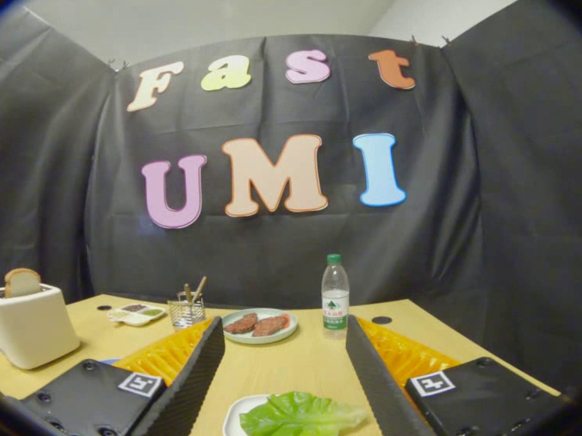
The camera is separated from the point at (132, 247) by 965 mm.
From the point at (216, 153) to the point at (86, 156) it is 710 mm.
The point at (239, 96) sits 981 mm from the camera.
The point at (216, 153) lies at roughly 970 mm from the camera.
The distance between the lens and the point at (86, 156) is 922 mm.
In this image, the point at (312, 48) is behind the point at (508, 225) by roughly 271 mm.
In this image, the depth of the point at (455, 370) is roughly 62 mm.
